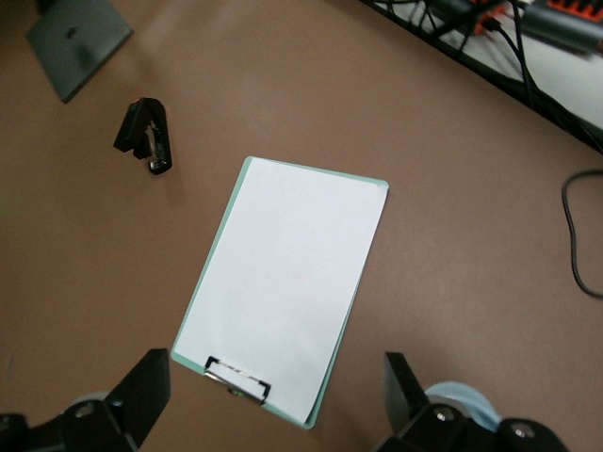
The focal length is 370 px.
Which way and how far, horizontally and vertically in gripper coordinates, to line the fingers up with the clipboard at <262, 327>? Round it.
Shift 4 cm to the left and 10 cm down.
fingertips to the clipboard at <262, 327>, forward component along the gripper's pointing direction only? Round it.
Still 29 cm.
